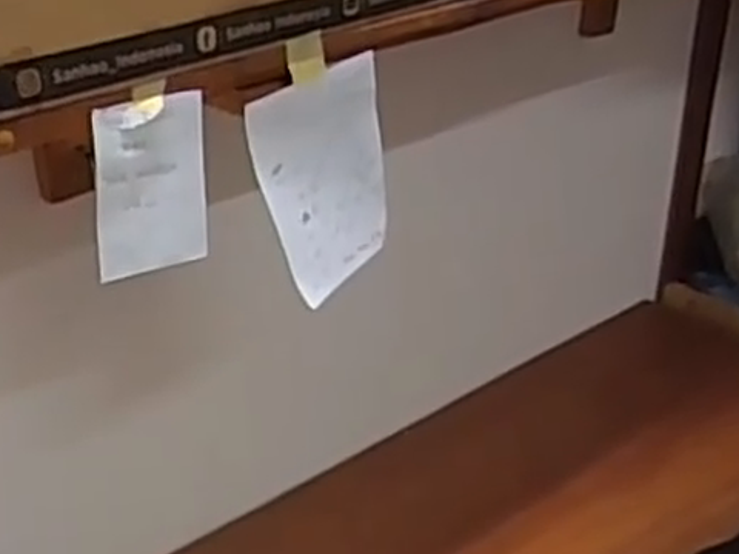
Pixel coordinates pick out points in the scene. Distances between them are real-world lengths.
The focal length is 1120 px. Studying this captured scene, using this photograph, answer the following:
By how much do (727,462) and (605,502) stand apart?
0.182m

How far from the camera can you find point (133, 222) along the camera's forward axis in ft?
2.199

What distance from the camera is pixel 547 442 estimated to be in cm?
155.1

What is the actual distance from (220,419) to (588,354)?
2.254 ft

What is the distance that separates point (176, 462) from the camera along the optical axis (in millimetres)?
1255

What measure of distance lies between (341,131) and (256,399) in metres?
0.632

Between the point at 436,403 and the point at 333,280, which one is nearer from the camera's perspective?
the point at 333,280

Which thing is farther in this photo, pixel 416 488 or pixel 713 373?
pixel 713 373

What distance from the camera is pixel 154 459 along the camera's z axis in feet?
4.029

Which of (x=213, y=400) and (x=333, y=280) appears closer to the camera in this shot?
(x=333, y=280)

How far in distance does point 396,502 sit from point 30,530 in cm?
47.2

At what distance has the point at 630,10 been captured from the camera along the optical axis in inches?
60.69

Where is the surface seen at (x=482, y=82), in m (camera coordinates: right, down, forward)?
(0.139, -0.242, 1.446)

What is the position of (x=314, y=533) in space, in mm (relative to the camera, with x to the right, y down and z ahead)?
(-65, 307, 1323)

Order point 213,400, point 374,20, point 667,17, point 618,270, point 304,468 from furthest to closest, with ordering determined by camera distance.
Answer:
point 618,270 > point 667,17 > point 304,468 > point 213,400 > point 374,20

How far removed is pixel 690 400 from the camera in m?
1.626

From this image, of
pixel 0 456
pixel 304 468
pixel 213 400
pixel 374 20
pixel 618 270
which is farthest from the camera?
pixel 618 270

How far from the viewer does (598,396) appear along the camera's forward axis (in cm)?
165.2

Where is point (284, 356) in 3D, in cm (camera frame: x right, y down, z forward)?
(-10.6, 9.8, 137.6)

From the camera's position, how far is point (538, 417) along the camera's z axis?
5.266 ft

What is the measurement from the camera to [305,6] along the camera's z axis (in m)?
0.724

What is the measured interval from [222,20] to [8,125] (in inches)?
5.94

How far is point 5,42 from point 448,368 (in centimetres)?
109.9
